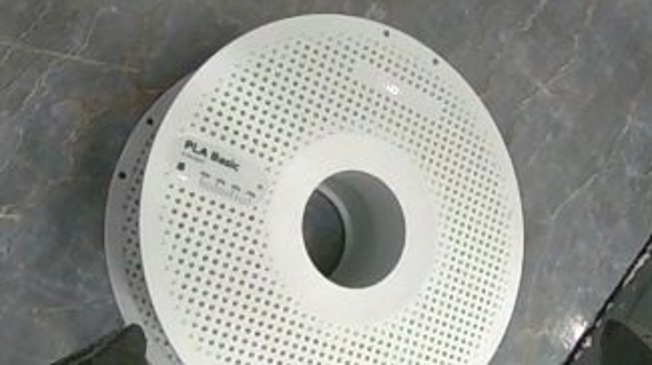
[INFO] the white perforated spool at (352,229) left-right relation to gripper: Left.
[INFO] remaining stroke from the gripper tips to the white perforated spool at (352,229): 8 inches.
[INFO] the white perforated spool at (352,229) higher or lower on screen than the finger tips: Higher.
